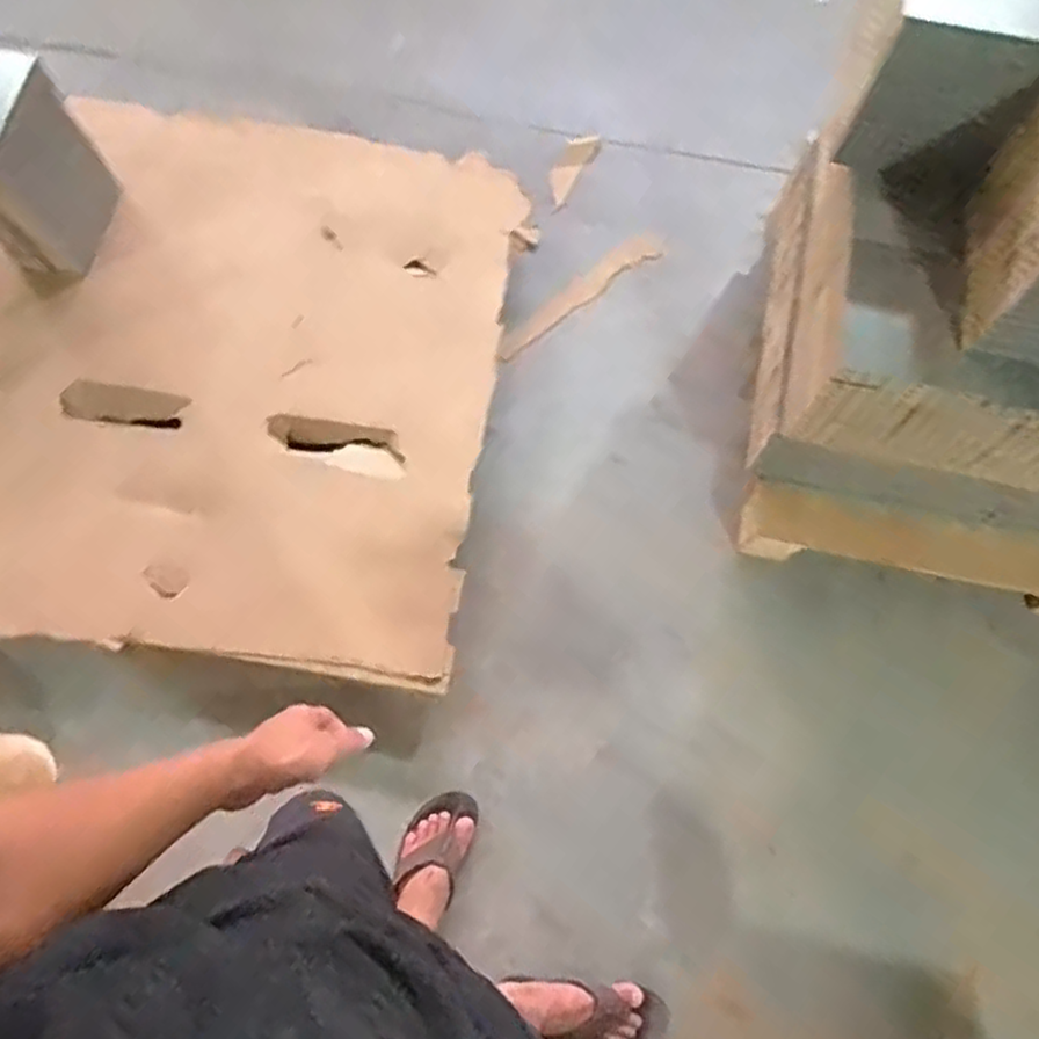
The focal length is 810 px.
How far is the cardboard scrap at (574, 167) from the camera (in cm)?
165.1
